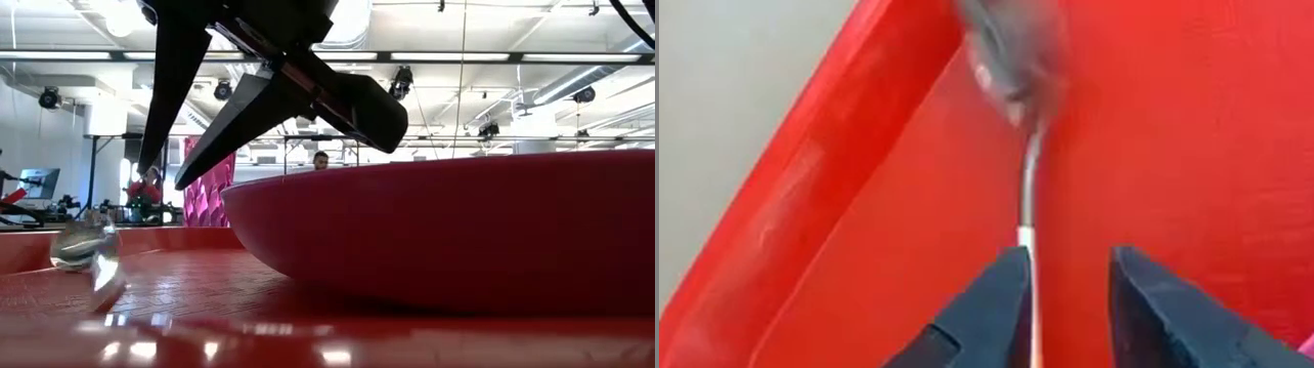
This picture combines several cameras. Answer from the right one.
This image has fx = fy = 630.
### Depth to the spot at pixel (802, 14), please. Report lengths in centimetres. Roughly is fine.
Maybe 22cm.

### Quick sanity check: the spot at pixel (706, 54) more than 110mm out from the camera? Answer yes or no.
yes

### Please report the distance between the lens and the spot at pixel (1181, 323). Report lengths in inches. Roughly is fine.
Maybe 3in.

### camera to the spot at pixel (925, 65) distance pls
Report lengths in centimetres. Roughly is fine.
18cm from the camera.

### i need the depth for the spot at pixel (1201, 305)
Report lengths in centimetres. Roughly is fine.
Depth: 8cm.

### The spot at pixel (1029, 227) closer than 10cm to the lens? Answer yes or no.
no

